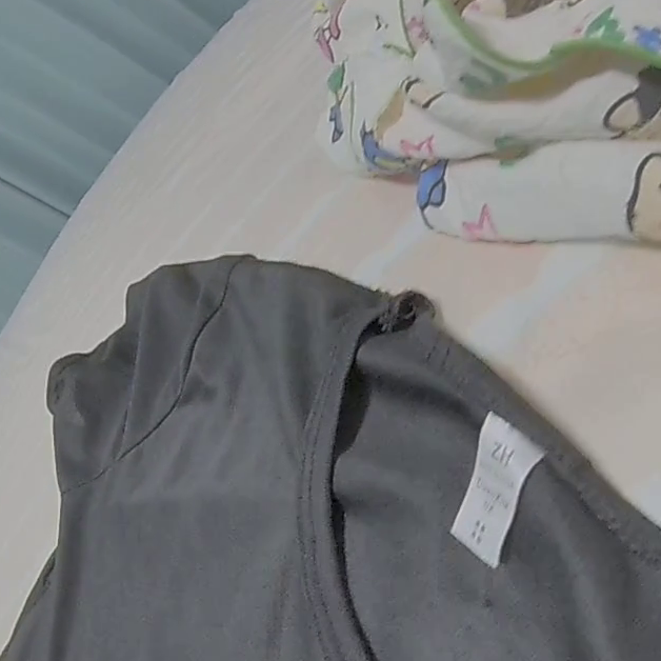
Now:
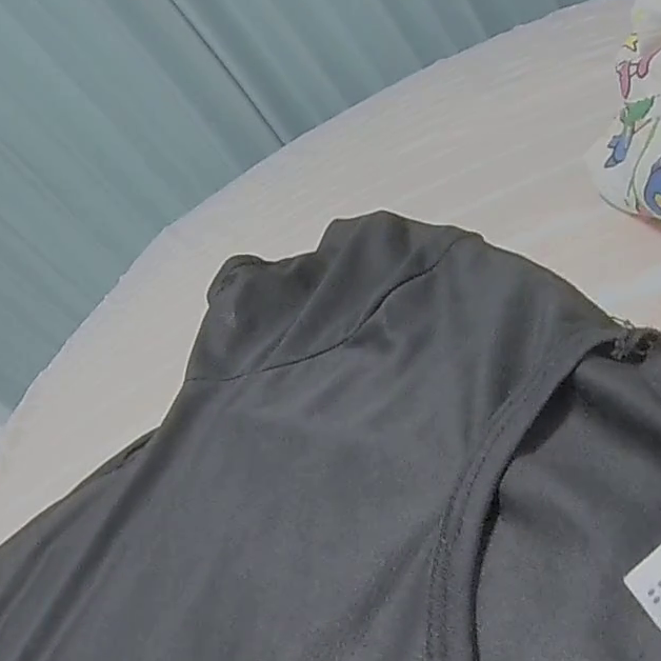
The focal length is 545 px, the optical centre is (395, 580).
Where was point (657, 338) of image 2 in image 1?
[416, 296]
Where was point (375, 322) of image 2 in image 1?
[193, 374]
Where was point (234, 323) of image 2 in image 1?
[82, 422]
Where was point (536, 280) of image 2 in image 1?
[303, 284]
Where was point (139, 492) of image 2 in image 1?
[66, 611]
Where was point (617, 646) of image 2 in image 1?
[467, 589]
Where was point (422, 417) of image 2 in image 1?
[256, 451]
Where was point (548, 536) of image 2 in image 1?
[385, 515]
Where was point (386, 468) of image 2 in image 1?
[245, 510]
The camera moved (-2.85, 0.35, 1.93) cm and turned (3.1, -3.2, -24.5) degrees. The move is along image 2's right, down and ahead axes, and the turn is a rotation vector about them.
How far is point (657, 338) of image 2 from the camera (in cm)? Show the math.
In image 1: (416, 296)
Lens distortion: too large to triangulate
Depth by eye ≈ 14.8 cm
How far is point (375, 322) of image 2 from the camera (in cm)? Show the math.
In image 1: (193, 374)
Lens distortion: too large to triangulate
Depth by eye ≈ 24.1 cm
